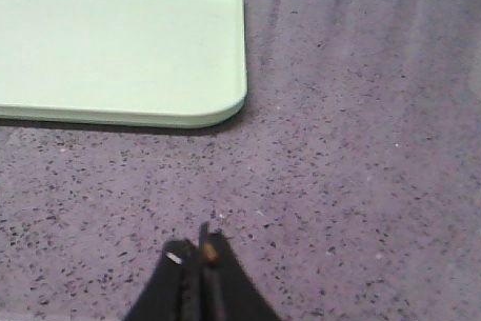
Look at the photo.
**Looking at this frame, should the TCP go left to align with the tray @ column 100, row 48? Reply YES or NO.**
YES.

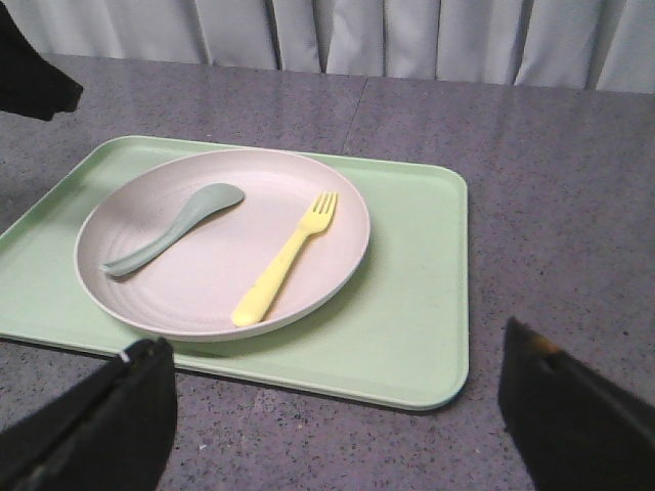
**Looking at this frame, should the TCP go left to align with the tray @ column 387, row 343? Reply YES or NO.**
NO.

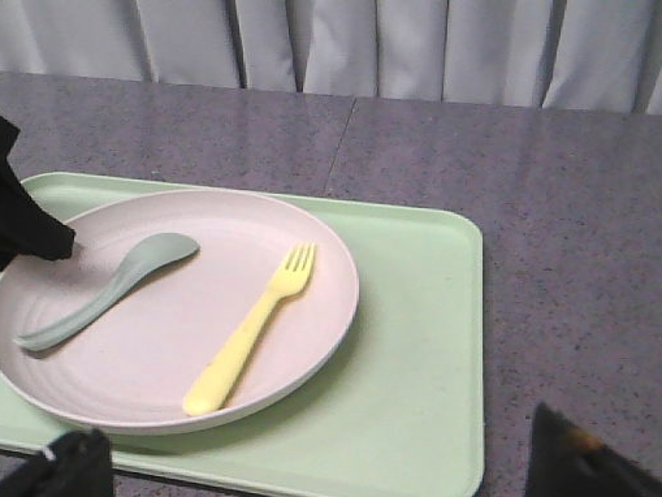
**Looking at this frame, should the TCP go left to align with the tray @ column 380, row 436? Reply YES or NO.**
NO.

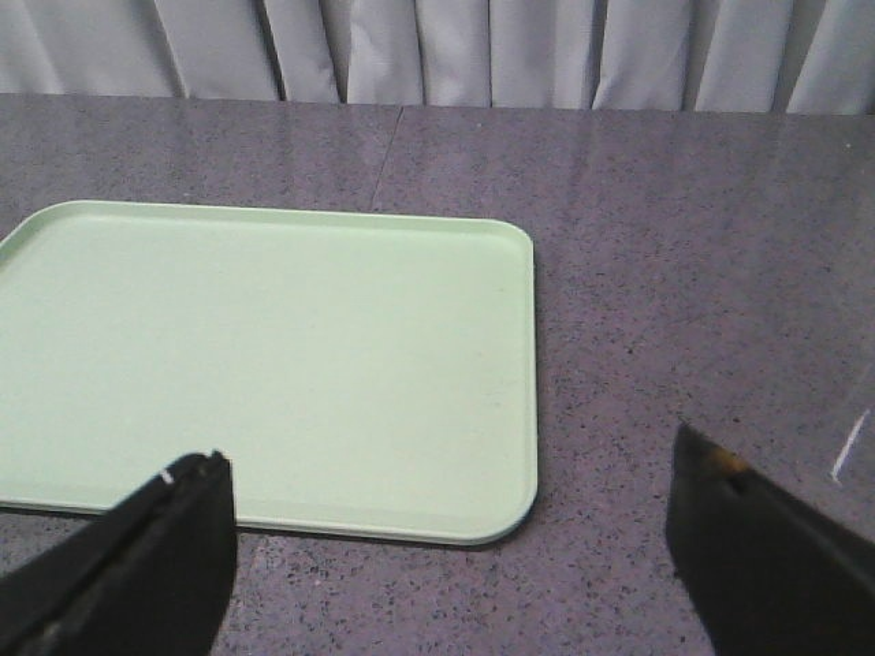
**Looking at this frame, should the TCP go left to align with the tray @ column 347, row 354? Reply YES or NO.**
YES.

